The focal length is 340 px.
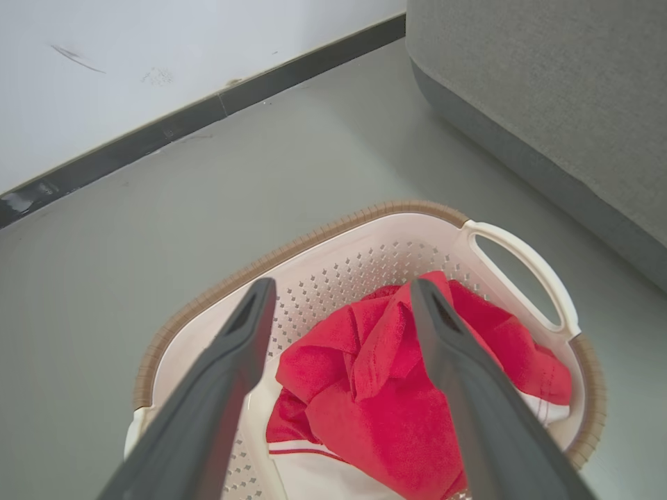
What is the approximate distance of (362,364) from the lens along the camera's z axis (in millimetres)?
273

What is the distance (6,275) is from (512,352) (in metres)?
0.690

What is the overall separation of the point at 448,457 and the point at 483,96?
1.248ft

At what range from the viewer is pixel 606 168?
12.27 inches

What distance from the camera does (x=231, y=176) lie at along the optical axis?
0.584 m

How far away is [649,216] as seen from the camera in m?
0.299

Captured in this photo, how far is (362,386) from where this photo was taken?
271mm

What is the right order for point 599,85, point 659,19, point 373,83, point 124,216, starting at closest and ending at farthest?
1. point 659,19
2. point 599,85
3. point 124,216
4. point 373,83

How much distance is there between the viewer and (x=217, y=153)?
0.617m

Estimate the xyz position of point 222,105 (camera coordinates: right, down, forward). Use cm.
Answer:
(-20.8, -27.1, 64.5)

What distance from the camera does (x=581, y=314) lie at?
406mm

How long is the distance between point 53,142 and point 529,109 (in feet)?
2.216

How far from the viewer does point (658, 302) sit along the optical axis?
40.1cm

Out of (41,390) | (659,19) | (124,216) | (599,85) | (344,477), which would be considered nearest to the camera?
(659,19)

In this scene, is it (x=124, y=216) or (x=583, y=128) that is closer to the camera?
(x=583, y=128)

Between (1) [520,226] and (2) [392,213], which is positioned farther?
(1) [520,226]

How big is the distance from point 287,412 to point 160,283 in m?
0.264

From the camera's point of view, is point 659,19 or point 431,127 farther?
point 431,127

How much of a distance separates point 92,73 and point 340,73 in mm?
432

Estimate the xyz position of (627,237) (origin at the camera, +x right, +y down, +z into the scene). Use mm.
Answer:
(308, -13, 341)

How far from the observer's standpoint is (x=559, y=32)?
0.288 m

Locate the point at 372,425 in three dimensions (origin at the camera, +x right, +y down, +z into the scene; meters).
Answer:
(0.031, 0.137, 0.269)

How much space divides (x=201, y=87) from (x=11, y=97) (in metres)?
0.264
